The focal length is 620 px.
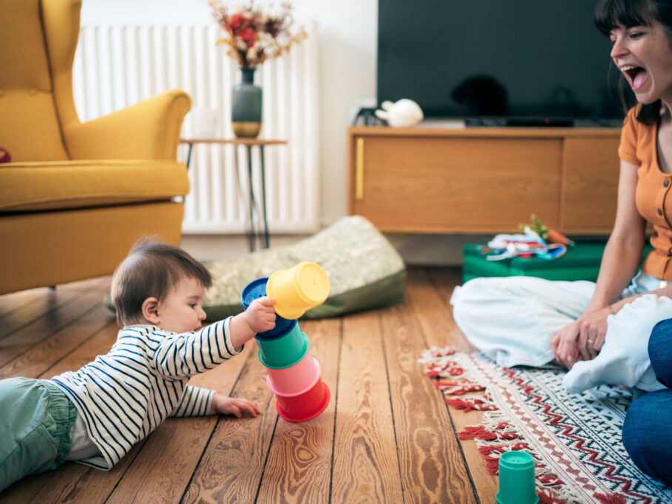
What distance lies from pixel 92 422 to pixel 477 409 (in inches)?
26.7

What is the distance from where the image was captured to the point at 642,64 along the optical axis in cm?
112

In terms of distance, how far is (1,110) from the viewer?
6.42 feet

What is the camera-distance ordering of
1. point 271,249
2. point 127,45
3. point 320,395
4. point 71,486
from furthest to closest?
point 127,45 → point 271,249 → point 320,395 → point 71,486

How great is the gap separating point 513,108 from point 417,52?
46 cm

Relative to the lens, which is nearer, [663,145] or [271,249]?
[663,145]

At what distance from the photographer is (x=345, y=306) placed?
1909mm

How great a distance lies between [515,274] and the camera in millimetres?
1899

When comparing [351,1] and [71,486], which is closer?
[71,486]

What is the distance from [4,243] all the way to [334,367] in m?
0.86

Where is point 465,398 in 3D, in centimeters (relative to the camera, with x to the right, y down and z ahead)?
(26, 29, 123)

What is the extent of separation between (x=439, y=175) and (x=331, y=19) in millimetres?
921

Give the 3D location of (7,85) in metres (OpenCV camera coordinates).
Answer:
(-1.05, -0.53, 1.99)

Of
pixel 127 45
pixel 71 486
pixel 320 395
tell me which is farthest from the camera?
pixel 127 45

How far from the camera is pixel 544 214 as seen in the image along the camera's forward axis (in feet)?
7.74

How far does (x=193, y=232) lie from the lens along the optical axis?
281cm

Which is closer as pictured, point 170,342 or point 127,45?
point 170,342

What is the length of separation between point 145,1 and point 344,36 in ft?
2.93

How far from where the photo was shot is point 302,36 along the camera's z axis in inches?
98.6

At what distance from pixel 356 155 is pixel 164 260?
145 cm

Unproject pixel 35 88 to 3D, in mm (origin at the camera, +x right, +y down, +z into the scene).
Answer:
(-1000, -543, 2066)

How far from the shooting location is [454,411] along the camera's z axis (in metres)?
1.16

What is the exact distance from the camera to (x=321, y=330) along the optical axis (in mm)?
1770
